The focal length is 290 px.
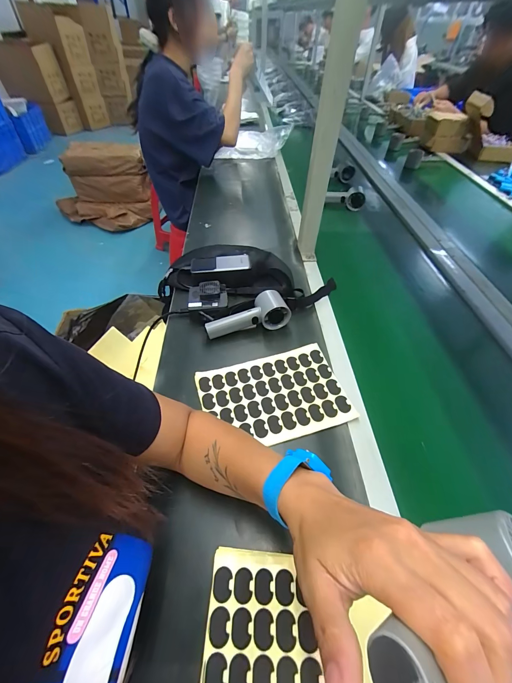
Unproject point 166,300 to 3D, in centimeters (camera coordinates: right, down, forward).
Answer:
(-22.2, -10.3, 70.9)

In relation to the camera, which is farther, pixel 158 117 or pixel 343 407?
pixel 158 117

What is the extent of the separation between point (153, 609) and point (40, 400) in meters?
0.27

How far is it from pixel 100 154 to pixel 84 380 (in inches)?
96.02

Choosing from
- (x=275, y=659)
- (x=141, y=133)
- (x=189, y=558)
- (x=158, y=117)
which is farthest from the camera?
(x=141, y=133)

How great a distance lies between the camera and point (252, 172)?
114.1cm

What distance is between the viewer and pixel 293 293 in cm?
60.7

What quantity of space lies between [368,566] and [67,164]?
8.824 ft

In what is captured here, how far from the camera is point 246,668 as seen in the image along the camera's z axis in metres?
0.27

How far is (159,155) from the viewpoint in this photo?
3.732ft

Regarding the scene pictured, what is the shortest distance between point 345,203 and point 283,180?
0.32 meters

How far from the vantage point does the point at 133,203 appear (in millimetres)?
2181

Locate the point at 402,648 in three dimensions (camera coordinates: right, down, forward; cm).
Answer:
(5.7, 12.0, 11.1)

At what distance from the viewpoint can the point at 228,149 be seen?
1.25 m

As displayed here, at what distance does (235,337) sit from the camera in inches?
21.91

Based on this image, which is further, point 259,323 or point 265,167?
point 265,167

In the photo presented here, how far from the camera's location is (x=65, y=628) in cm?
18.8

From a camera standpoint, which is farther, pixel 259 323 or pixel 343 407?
pixel 259 323

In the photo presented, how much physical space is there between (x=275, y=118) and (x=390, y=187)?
123.2cm

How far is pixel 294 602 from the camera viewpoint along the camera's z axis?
0.967 feet

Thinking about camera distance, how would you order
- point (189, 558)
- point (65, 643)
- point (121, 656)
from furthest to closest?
1. point (189, 558)
2. point (121, 656)
3. point (65, 643)

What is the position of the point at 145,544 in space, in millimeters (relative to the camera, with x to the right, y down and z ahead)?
(-95, 174, 245)

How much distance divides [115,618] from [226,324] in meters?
0.40
